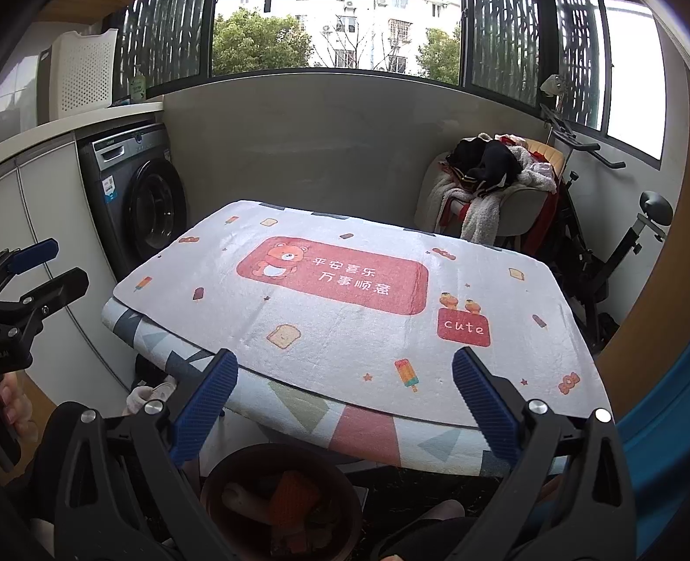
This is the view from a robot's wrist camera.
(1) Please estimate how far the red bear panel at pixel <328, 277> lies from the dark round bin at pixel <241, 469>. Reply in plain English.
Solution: A string stretched from the red bear panel at pixel <328, 277> to the dark round bin at pixel <241, 469> would measure 41.0 cm.
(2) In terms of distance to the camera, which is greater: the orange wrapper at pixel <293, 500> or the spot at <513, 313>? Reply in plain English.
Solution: Of the pair the orange wrapper at pixel <293, 500> and the spot at <513, 313>, the one farther out is the spot at <513, 313>.
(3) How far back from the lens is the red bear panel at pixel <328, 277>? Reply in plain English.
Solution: The red bear panel at pixel <328, 277> appears at a camera distance of 51.7 cm.
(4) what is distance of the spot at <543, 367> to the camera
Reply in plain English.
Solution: The camera is separated from the spot at <543, 367> by 33.0 cm.
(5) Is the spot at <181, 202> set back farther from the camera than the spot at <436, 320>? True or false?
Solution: true
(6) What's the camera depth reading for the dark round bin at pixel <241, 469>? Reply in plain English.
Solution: The distance from the camera to the dark round bin at pixel <241, 469> comes out to 37.4 cm.
